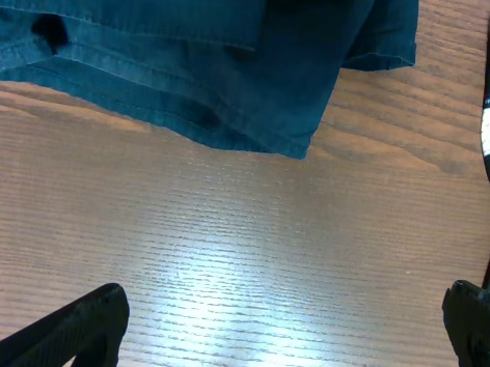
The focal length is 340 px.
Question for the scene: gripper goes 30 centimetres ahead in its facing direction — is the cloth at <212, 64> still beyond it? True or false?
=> False.
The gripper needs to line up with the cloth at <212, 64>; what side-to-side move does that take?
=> The sideways correction needed to align the end effector with the cloth at <212, 64> is 4.6 centimetres left.
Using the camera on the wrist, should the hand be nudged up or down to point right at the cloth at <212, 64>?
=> In the wrist camera frame, the gripper points at the cloth at <212, 64> by going up.
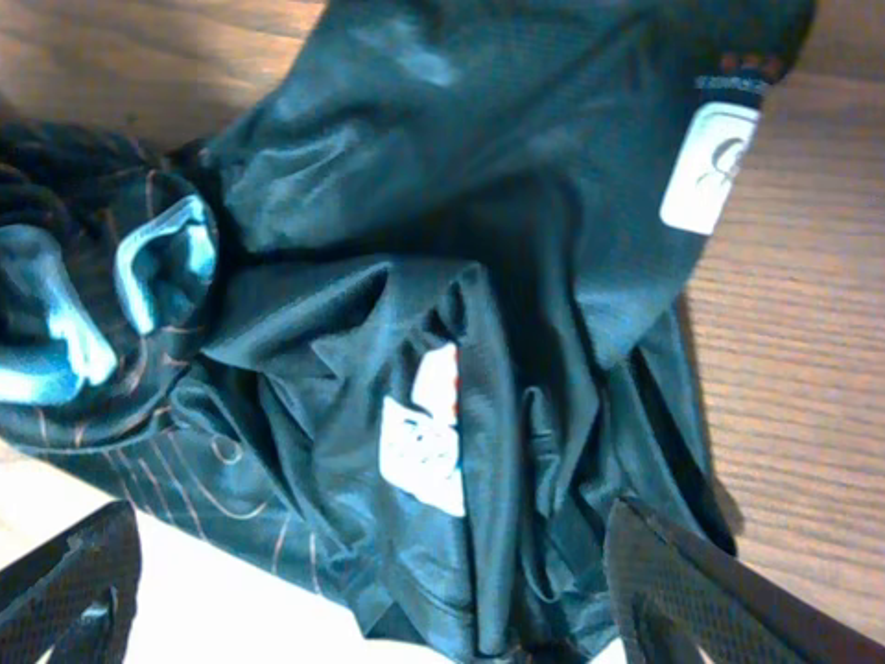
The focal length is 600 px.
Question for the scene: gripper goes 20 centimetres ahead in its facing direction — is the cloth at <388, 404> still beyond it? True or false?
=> False.
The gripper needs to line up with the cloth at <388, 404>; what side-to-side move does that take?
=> The sideways correction needed to align the end effector with the cloth at <388, 404> is 0.6 centimetres right.
